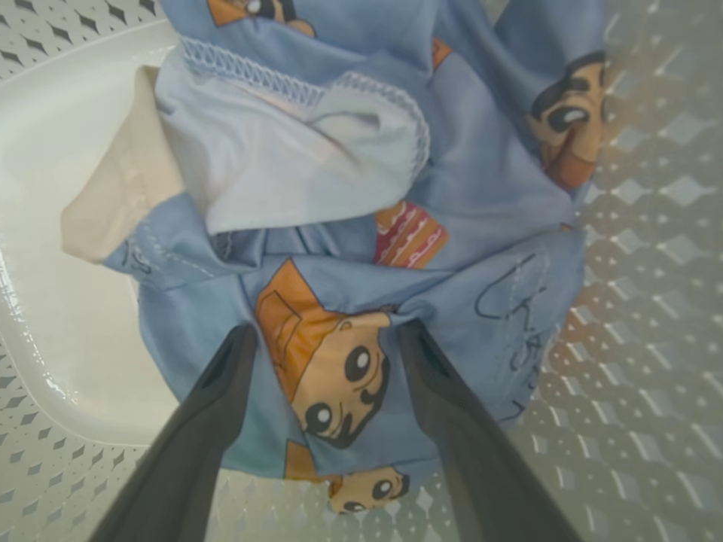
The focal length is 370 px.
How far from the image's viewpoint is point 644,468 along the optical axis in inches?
4.61

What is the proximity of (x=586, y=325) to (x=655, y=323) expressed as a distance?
30 mm

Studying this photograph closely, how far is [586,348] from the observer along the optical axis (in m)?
0.144

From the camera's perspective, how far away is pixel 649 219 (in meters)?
0.114

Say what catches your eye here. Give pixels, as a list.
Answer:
- clothes (364, 248)

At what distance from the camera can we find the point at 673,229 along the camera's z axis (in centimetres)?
10.7

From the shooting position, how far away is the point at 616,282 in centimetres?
13.0

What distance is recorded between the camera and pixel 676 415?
10.8 cm

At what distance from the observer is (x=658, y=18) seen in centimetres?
9.7

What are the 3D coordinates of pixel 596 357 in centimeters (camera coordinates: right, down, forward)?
(8.4, 3.1, 13.9)

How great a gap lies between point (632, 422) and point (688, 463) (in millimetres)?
21

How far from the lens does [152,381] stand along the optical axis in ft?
0.581

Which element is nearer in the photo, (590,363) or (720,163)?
(720,163)

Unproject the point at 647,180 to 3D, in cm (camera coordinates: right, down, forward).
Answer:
(8.1, -2.6, 11.3)

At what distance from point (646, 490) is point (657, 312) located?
0.054 meters

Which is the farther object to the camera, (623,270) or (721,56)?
(623,270)

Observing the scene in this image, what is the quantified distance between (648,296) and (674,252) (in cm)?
1.5
